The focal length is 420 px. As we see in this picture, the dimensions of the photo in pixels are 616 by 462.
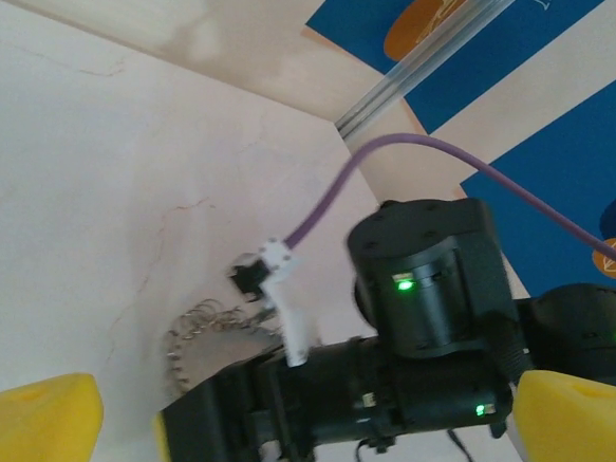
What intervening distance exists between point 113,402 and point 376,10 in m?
0.63

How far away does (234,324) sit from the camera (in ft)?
1.23

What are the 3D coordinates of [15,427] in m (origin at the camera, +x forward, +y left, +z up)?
(0.067, 0.049, -0.033)

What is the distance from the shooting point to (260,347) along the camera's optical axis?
0.38m

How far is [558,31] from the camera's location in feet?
2.19

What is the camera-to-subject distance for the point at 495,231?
186 millimetres

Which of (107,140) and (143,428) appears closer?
(143,428)

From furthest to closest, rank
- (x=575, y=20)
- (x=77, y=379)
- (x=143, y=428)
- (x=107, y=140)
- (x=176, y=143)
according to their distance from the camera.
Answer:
1. (x=575, y=20)
2. (x=176, y=143)
3. (x=107, y=140)
4. (x=143, y=428)
5. (x=77, y=379)

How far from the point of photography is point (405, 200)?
2.678 ft

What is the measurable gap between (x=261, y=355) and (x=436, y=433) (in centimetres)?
36.7

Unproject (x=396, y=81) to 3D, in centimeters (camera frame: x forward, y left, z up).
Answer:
(80.7, -17.1, 28.7)

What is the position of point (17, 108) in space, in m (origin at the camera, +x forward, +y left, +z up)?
(0.338, 0.241, 0.102)

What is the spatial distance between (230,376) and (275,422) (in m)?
0.03

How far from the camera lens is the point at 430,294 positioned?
0.603 ft

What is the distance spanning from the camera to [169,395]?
296 mm

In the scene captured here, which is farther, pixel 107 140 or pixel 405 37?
pixel 405 37

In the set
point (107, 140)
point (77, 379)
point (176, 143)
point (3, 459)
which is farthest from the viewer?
point (176, 143)

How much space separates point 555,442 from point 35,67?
1.514 feet

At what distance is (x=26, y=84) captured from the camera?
0.36m

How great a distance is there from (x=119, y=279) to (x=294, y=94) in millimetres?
514

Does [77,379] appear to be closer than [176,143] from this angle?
Yes

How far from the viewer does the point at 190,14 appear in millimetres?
510

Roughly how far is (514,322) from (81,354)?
26.0 cm
